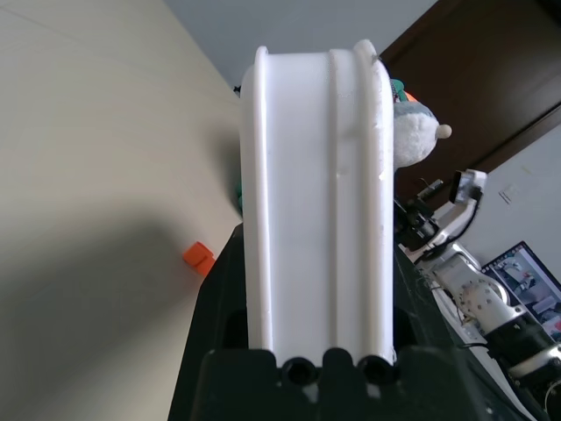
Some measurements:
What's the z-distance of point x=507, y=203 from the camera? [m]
2.197
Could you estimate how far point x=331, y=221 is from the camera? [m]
0.073
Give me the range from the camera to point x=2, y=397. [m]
0.149
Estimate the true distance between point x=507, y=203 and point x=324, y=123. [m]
2.560
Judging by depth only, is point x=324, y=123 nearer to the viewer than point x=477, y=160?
yes
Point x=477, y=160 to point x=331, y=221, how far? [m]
2.492
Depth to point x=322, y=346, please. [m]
0.075
